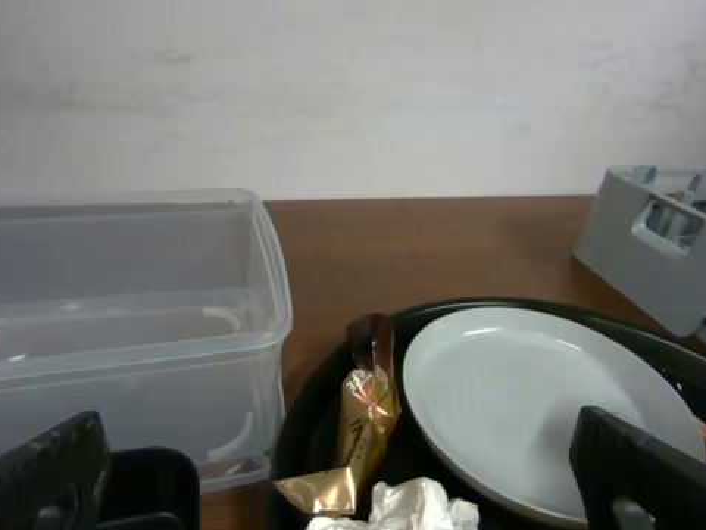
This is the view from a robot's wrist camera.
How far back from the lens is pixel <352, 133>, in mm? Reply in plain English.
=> The depth of pixel <352, 133> is 604 mm.
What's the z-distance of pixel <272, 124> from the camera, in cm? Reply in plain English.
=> Pixel <272, 124> has a depth from the camera of 58 cm.
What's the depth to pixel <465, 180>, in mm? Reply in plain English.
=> Pixel <465, 180> appears at a camera distance of 674 mm.
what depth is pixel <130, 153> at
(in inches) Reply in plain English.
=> The estimated depth of pixel <130, 153> from the camera is 22 in.
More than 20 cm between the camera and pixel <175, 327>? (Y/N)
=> Y.
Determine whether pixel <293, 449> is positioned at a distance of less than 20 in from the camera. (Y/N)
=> Y.
